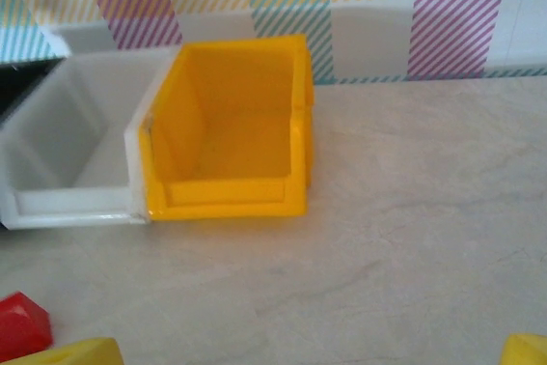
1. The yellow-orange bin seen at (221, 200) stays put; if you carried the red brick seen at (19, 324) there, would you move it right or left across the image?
right
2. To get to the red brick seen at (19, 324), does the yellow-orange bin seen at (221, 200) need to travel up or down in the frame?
down
